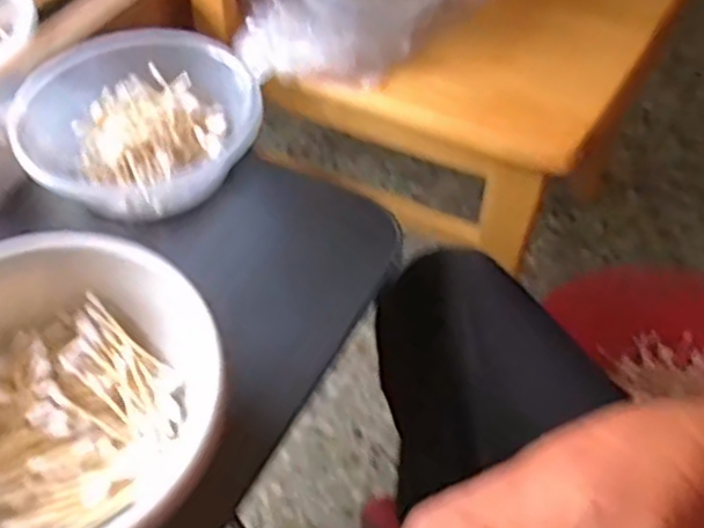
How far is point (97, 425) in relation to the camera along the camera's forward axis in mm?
416

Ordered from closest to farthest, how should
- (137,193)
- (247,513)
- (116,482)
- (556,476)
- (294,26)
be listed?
(556,476), (116,482), (137,193), (294,26), (247,513)

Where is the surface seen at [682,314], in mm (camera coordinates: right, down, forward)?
(400, 60, 1006)

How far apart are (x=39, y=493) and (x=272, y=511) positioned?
55.4cm

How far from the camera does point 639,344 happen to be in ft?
3.366

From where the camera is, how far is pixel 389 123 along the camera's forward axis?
75.0 centimetres

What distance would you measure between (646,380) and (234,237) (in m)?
0.642

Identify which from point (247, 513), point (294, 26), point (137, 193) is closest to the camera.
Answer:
point (137, 193)

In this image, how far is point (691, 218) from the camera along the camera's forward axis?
47.01 inches

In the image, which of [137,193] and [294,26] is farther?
[294,26]

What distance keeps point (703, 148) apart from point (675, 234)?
0.199m

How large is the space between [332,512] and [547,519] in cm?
71.8

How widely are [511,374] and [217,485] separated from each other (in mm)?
195

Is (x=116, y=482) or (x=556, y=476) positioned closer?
(x=556, y=476)

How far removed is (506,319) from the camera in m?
0.528

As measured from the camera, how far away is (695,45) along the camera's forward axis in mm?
1429

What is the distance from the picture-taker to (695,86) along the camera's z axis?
1343mm

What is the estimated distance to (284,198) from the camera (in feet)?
1.826

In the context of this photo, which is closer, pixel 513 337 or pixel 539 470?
pixel 539 470

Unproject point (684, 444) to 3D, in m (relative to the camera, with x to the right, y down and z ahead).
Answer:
(0.098, 0.054, 0.247)

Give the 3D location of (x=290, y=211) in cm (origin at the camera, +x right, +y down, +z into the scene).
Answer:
(-4.5, -3.8, 55.5)

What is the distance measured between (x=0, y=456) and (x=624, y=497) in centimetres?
31.7

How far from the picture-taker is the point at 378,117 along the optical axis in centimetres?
75.0
